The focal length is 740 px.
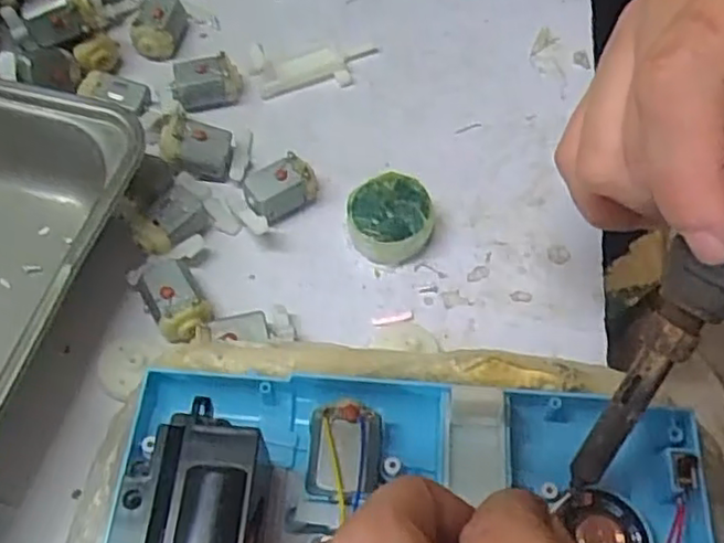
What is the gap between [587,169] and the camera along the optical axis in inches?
7.96

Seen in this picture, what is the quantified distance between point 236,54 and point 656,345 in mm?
237

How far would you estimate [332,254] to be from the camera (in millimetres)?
293

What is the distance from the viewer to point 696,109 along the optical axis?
0.158 metres

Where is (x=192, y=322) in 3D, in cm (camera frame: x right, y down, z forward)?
(-6.0, 1.8, 26.3)

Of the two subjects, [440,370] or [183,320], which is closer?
[440,370]

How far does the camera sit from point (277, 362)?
0.229 metres

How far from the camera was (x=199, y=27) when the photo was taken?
1.151ft

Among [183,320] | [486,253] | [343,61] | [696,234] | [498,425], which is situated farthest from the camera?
[343,61]

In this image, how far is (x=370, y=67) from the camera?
342 millimetres

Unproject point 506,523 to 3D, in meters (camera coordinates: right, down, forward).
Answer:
(0.031, 0.054, 0.159)

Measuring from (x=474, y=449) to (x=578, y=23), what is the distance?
0.768 ft

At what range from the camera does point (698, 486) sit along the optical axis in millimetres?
205

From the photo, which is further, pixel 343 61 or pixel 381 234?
pixel 343 61

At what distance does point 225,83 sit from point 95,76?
0.176 ft

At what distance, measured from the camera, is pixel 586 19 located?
359 mm

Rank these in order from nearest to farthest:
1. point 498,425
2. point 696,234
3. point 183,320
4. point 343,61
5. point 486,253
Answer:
point 696,234 < point 498,425 < point 183,320 < point 486,253 < point 343,61

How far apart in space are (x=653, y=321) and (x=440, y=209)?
130 mm

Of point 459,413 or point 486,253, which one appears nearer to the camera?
point 459,413

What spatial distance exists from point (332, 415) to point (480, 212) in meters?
0.128

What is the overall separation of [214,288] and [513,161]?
13.7 centimetres

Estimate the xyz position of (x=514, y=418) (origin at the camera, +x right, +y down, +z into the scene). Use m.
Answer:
(0.046, 0.045, 0.224)

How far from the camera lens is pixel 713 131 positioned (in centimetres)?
15.8
